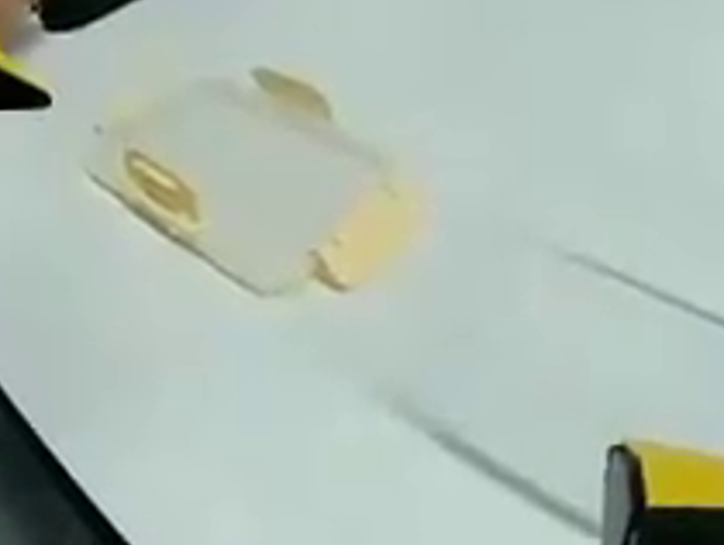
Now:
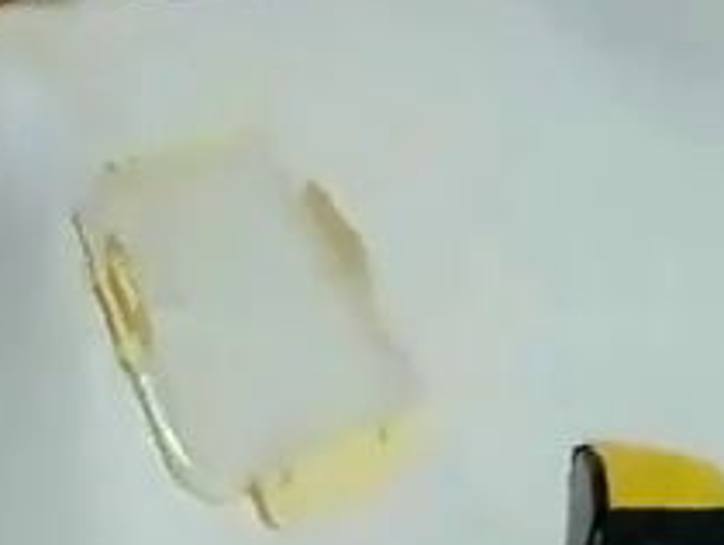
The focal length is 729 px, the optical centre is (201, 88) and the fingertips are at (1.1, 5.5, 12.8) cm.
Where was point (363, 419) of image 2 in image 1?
[370, 193]
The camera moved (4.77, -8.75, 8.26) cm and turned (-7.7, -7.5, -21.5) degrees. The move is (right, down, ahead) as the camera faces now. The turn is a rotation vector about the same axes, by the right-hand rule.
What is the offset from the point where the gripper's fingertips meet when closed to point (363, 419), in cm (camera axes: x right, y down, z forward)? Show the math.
In image 1: (370, 193)
Lens distortion: too large to triangulate
Depth ≈ 26.3 cm
Right of the camera ≈ 6.4 cm
Down from the camera ≈ 13.1 cm
Offset = (right, down, depth) - fingertips = (6.4, 13.1, 26.3) - (1.1, 5.5, 12.8) = (5.3, 7.6, 13.5) cm
Between the fingers? no
